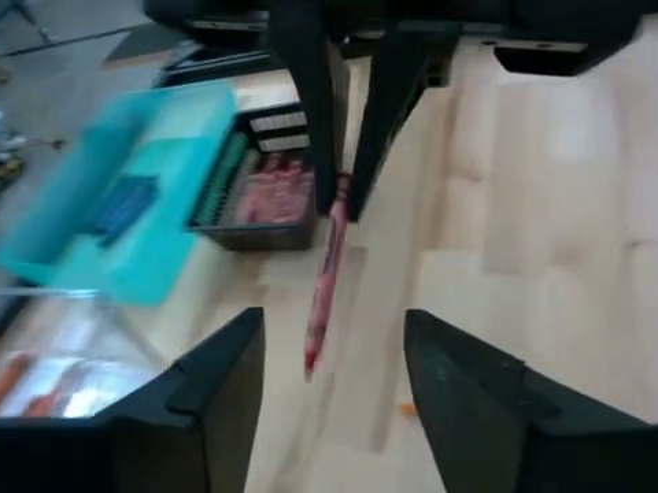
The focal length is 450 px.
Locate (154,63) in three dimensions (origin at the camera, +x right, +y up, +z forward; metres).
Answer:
(-1.125, 1.177, 2.773)

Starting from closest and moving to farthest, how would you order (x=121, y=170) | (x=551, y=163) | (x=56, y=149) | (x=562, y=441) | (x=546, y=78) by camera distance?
(x=562, y=441), (x=551, y=163), (x=546, y=78), (x=121, y=170), (x=56, y=149)

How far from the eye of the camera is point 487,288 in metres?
0.32

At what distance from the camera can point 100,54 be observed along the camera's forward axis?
3161mm

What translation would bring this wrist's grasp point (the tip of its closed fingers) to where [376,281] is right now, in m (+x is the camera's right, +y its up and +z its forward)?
(0.034, -0.007, 0.236)

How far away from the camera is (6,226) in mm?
2175

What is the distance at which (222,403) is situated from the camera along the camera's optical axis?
6.5cm

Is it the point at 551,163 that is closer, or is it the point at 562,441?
the point at 562,441

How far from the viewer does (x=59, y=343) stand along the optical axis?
0.40m

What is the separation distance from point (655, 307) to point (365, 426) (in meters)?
0.19

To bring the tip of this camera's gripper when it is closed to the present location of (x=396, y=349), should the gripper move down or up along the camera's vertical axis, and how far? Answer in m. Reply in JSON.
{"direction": "down", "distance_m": 0.051}

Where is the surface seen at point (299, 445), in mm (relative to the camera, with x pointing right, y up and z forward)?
(-20, -130, 287)

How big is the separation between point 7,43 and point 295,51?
5074 mm

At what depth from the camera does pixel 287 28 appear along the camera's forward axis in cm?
17.4

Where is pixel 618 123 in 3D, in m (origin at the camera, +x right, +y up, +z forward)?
(0.230, 0.098, 0.370)

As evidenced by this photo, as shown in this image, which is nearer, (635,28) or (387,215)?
(635,28)

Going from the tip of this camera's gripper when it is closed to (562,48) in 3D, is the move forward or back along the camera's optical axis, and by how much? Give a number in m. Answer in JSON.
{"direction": "forward", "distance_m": 0.068}

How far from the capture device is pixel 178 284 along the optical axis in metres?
0.40

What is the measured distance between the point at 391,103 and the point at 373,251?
0.649 ft

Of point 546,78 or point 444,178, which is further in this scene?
point 546,78

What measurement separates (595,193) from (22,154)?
3.13m

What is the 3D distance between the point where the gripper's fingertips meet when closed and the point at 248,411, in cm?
3.3

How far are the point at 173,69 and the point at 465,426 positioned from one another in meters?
0.68

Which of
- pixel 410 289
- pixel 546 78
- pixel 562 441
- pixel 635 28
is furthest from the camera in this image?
pixel 546 78

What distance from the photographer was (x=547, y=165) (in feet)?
1.20

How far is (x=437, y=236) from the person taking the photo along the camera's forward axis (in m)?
0.35

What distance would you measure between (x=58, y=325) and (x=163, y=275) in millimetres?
130
